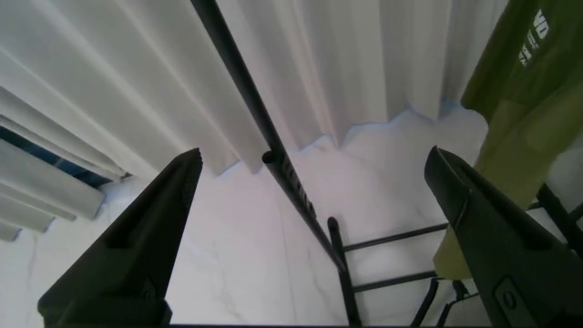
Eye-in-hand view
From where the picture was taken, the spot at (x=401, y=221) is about 108.5 centimetres away.
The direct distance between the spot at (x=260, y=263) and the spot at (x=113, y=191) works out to 95.3 centimetres.
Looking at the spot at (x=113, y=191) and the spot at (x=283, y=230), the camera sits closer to the spot at (x=283, y=230).
